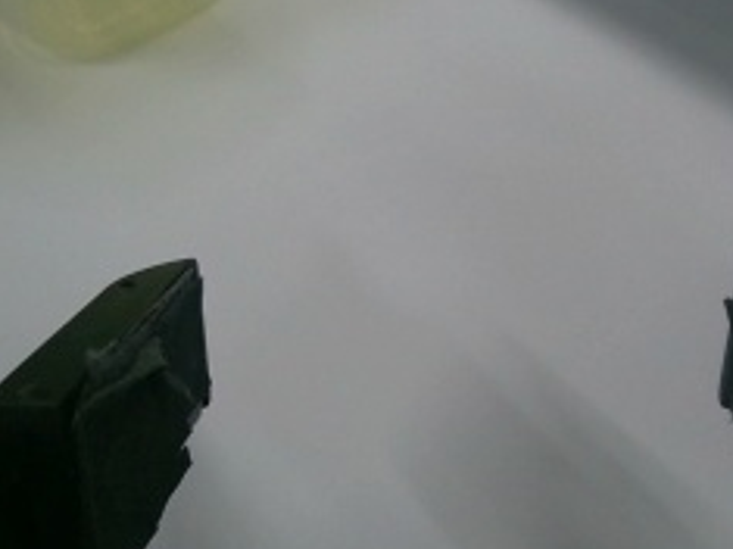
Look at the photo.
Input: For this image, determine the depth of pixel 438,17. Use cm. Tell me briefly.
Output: The depth of pixel 438,17 is 20.2 centimeters.
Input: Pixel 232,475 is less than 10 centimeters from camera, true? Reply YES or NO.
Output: NO.
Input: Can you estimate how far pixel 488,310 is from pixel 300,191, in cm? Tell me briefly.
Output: The distance from pixel 300,191 to pixel 488,310 is 5.9 centimeters.
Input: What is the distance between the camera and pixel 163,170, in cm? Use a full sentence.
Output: As far as I can tell, pixel 163,170 is 18.8 centimeters from the camera.
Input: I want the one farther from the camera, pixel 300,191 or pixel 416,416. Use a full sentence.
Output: Checking pixel 300,191 against pixel 416,416, the farther from the camera turns out to be pixel 300,191.
